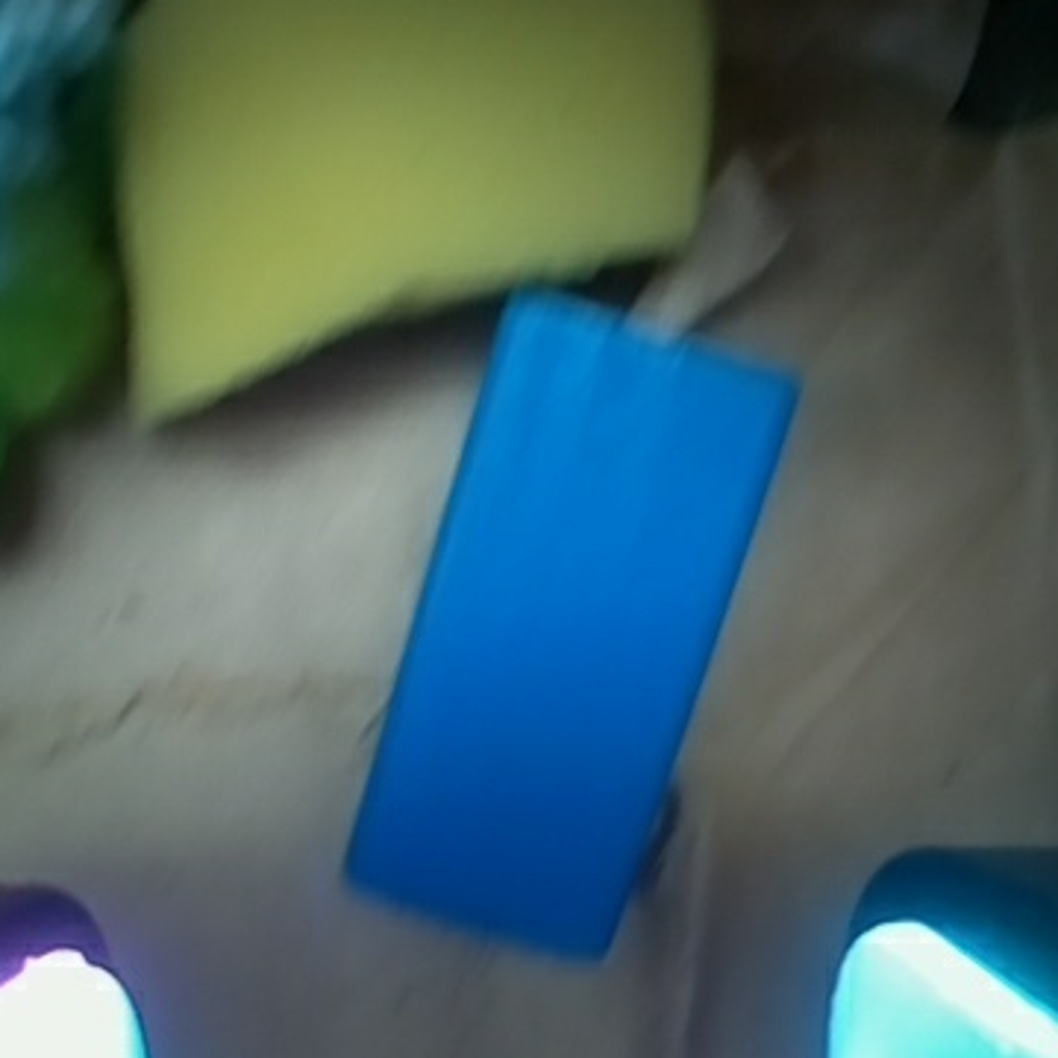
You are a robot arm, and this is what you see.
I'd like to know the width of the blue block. 30 millimeters or so.
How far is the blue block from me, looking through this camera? It's about 97 millimeters away.
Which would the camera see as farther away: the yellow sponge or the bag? The bag is more distant.
